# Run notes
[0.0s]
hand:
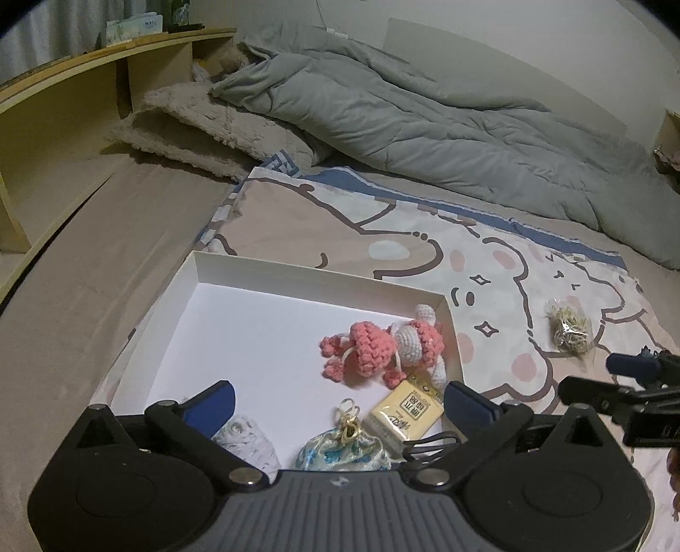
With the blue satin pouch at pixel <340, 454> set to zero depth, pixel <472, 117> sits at 52.5 cm.
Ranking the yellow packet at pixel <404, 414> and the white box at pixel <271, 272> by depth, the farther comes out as the white box.
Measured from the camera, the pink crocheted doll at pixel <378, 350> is 30.2 cm away.
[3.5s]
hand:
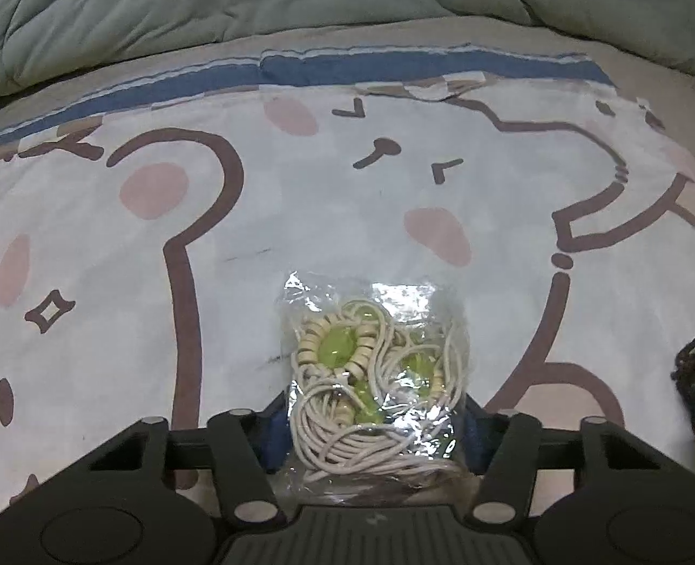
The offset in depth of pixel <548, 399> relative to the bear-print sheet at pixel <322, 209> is -5.0 cm.
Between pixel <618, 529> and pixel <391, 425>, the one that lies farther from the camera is pixel <391, 425>.
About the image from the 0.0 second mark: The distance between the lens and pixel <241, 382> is 30.4 cm.
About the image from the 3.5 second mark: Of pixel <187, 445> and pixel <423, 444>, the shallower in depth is pixel <187, 445>.
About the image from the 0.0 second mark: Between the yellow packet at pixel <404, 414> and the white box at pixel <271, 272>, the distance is 21.5 cm.
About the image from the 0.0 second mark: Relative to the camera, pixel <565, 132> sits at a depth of 76.3 cm.
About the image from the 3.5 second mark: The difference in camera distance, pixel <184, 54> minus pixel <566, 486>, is 20.7 cm.
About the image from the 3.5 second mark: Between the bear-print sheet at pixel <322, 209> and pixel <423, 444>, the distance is 13.9 cm.
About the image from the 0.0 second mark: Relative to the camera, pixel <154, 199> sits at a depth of 50.2 cm.
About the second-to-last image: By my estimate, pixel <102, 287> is 36.2 cm from the camera.
